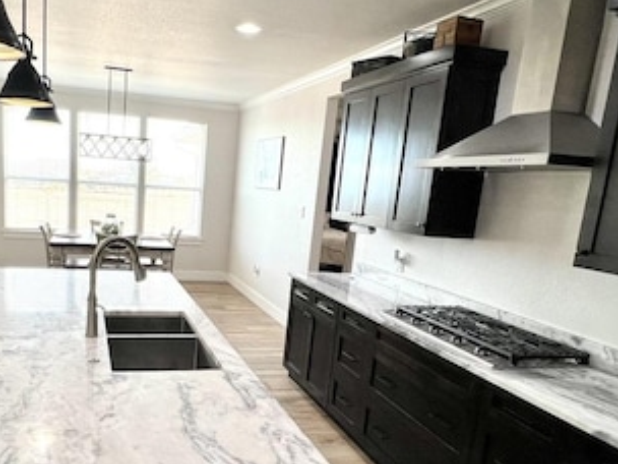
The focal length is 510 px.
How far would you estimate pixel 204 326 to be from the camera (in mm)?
2168

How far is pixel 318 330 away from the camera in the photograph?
11.8 ft

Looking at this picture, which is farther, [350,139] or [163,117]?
[163,117]

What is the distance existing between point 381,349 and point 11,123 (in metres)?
6.20

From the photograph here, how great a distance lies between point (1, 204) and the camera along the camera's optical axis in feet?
21.7

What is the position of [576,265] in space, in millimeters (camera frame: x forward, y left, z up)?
(2272, -1020, -157)

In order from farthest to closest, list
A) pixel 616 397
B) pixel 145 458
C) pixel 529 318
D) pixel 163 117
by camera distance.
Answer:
pixel 163 117 > pixel 529 318 > pixel 616 397 > pixel 145 458

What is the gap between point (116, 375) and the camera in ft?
5.06

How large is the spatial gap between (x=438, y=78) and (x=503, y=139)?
2.32 ft

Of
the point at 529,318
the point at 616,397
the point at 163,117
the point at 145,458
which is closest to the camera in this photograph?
the point at 145,458

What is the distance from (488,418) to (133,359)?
150 centimetres

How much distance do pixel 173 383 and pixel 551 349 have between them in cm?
178

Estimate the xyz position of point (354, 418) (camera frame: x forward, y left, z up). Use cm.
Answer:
(312, -25, -115)

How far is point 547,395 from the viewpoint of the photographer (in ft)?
6.49

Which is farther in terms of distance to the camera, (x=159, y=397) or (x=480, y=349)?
(x=480, y=349)

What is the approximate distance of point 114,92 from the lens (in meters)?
6.86

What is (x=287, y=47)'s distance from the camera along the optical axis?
4418 mm

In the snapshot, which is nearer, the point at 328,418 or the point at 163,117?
the point at 328,418

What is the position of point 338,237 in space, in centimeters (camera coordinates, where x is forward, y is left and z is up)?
(681, -29, -11)

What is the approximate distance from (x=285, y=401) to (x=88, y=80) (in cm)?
488

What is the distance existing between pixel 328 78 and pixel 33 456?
187 inches

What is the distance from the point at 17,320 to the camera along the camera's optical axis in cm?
198

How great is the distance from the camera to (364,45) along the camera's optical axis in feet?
14.2
